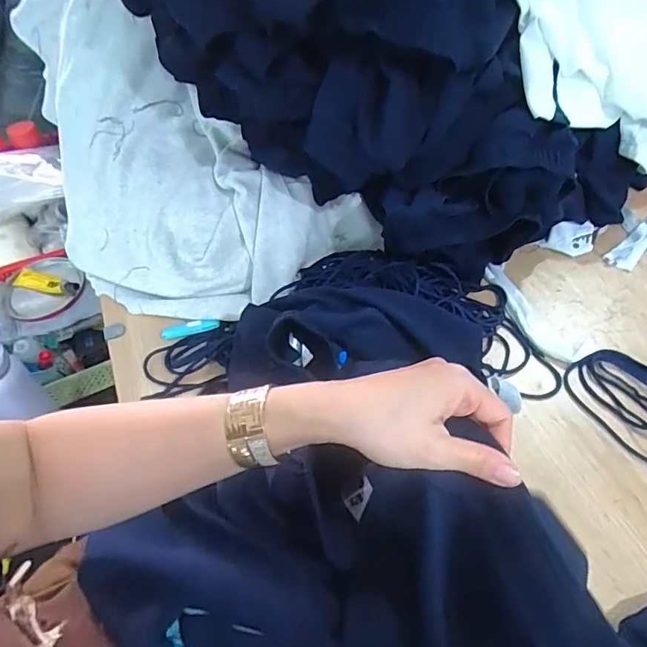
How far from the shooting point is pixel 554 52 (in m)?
0.548

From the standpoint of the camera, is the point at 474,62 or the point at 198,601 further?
the point at 474,62

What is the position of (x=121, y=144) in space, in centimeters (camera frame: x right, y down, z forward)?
(-27.7, -24.9, 66.5)

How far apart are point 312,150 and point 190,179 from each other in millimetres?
205

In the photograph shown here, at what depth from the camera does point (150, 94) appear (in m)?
0.672

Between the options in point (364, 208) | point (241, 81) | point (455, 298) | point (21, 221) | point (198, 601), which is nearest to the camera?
point (198, 601)

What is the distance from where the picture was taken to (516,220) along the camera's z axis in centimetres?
55.6

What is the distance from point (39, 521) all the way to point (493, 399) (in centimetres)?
29.0

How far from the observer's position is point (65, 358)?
92.3 centimetres

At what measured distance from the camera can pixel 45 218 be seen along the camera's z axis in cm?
95.6

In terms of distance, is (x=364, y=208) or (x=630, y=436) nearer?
(x=630, y=436)

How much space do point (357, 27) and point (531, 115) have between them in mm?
223

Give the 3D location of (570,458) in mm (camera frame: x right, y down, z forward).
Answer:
(261, 140, 502)

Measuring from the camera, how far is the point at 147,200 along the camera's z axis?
25.17 inches

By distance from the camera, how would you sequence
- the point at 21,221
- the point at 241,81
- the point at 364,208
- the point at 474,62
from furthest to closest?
the point at 21,221
the point at 364,208
the point at 241,81
the point at 474,62

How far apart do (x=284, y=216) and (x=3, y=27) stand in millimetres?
1458

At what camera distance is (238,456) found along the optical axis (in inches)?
12.37

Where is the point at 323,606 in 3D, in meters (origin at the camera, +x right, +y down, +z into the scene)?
(0.001, 0.211, 0.386)

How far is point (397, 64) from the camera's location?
1.614 ft

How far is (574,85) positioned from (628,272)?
0.266m

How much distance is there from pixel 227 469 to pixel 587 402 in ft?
1.385

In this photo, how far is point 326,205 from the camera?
65.8 cm
